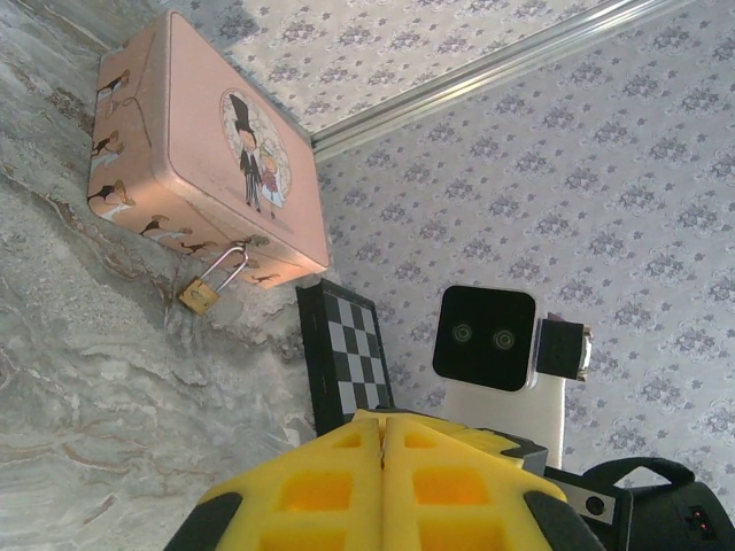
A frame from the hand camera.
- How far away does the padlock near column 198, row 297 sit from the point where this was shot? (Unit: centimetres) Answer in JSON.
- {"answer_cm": 42.1}
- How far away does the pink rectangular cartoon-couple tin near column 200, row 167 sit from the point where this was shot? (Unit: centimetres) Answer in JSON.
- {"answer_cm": 35.6}
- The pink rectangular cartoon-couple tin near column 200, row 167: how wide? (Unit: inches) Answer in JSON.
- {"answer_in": 10.5}
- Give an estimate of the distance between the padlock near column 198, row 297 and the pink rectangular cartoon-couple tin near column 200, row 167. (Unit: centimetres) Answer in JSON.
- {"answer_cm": 12.8}
